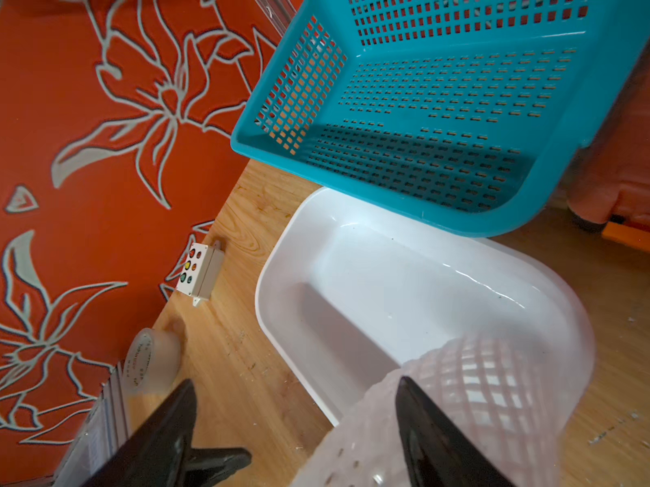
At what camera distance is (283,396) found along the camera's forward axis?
0.313 meters

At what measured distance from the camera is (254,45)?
19.43 inches

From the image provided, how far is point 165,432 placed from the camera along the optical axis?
0.071 m

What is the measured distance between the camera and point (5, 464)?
1.562ft

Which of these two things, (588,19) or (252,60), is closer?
(588,19)

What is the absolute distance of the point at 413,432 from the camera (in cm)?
8.8

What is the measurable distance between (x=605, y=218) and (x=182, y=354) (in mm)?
518

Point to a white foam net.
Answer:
(485, 380)

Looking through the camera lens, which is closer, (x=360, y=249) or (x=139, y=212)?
(x=360, y=249)

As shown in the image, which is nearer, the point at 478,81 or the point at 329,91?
the point at 478,81

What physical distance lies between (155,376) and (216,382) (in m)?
0.117

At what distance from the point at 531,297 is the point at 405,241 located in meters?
0.129

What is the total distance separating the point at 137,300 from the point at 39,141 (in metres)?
0.307

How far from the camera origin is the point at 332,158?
393 mm

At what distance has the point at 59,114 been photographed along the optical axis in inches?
13.82

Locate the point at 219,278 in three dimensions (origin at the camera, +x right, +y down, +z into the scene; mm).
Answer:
(-181, 55, 449)

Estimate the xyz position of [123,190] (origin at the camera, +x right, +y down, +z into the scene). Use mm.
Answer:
(-352, -86, 440)

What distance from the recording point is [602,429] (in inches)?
7.49
